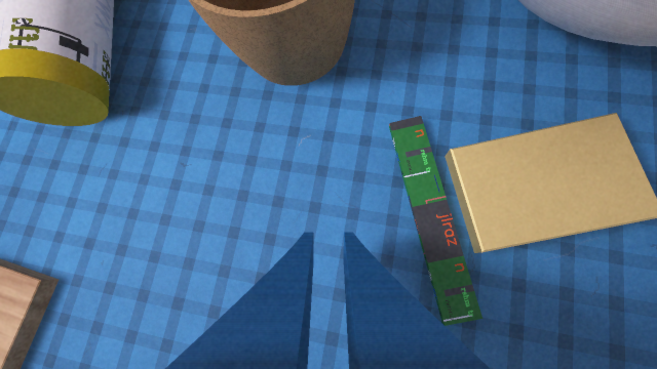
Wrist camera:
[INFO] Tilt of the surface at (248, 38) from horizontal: 86°
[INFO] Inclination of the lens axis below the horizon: 75°
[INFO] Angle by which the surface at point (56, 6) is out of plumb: 44°
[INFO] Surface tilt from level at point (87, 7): 75°
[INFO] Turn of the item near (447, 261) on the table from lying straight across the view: 79°
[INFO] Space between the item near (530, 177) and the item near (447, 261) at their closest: 6 millimeters
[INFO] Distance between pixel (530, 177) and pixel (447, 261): 54 millimeters
